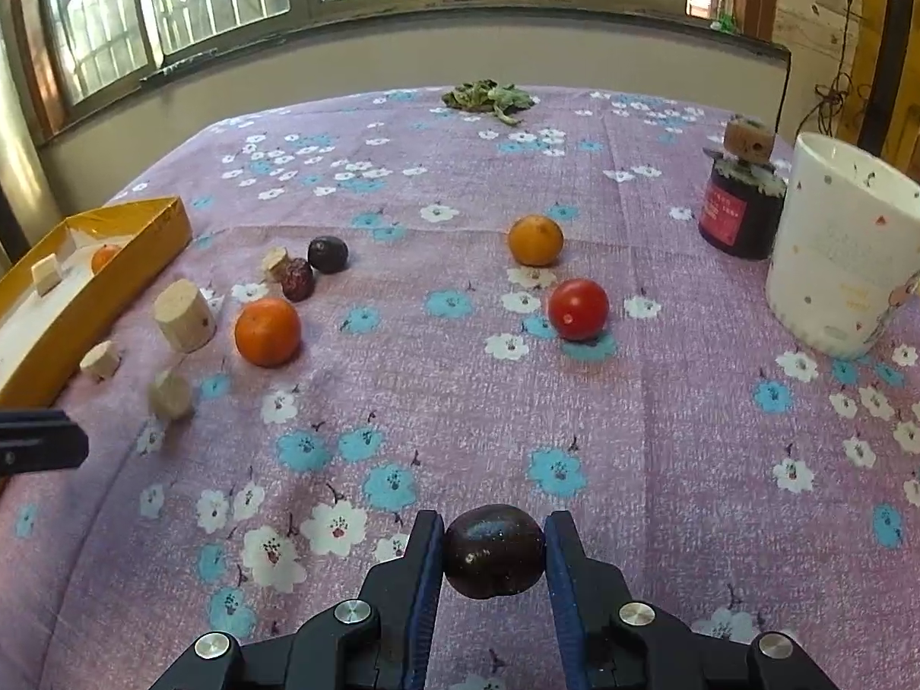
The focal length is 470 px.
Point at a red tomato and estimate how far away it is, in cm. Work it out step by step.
Position in the image: (578, 306)
Edge pixels: (578, 278), (578, 340)
Apparent size = 340 - 278 = 62 px
Actual size ≈ 2.9 cm
Depth = focal length · actual size / apparent size = 470 · 2.9 / 62 = 22.0 cm
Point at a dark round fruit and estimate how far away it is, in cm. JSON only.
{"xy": [493, 549], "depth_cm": 10.4}
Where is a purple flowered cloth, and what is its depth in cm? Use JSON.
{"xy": [759, 481], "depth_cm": 17.0}
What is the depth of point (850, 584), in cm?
13.6
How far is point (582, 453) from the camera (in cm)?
18.5
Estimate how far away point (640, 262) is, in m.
0.267
